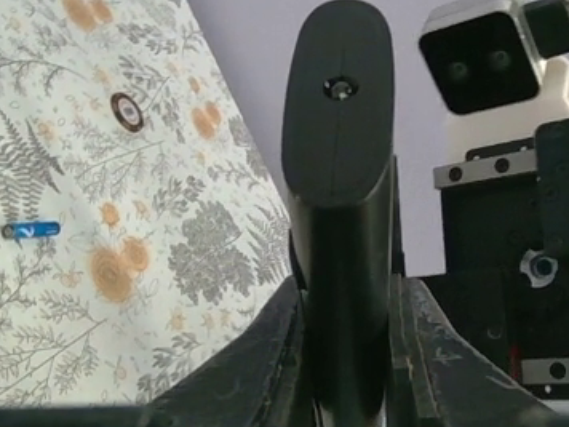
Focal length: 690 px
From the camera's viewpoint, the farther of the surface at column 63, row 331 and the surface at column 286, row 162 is the surface at column 63, row 331.
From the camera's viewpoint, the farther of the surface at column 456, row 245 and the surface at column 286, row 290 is the surface at column 456, row 245.
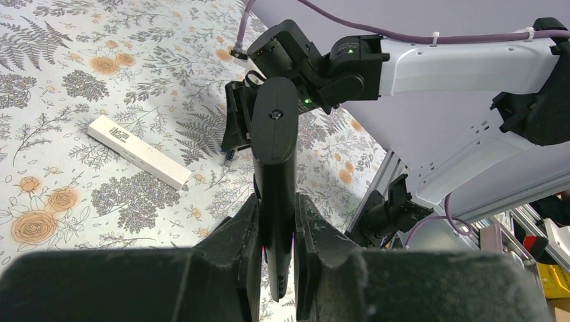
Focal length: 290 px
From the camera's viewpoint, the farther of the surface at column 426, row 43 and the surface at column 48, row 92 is the surface at column 48, row 92.
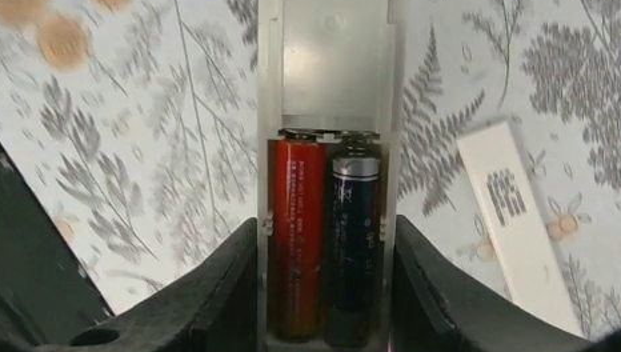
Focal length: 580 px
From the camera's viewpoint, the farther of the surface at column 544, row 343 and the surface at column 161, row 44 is the surface at column 161, row 44.
